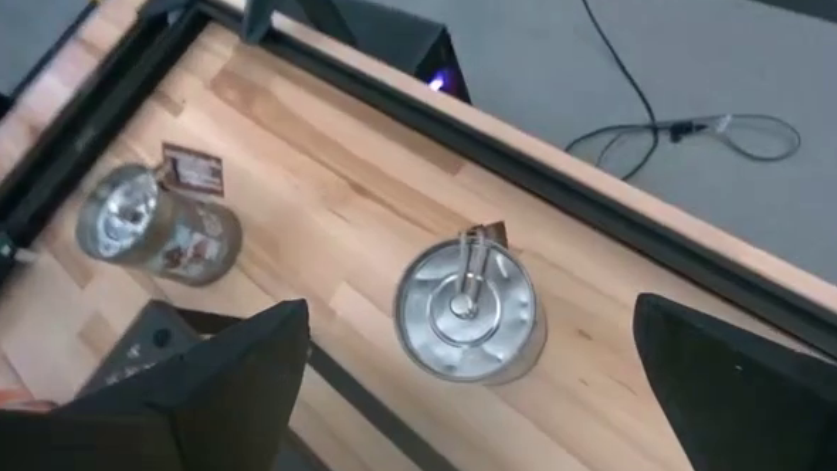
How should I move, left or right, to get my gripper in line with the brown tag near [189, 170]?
left
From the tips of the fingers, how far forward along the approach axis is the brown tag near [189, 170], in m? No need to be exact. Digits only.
0.25
